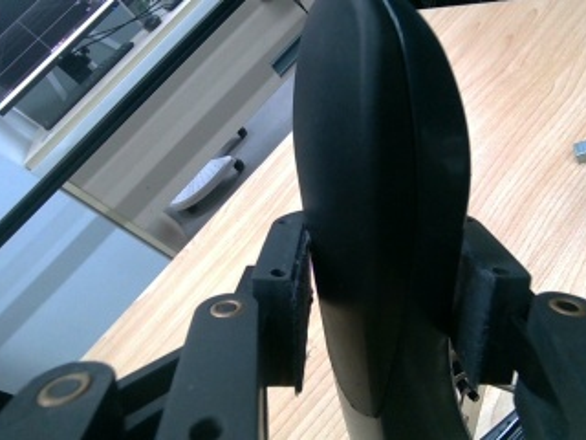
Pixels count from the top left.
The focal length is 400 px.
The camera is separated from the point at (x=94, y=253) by 1440 millimeters.
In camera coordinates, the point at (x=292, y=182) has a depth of 518 millimeters.
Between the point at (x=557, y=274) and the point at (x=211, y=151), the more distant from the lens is the point at (x=211, y=151).
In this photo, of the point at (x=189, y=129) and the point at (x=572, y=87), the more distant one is the point at (x=189, y=129).
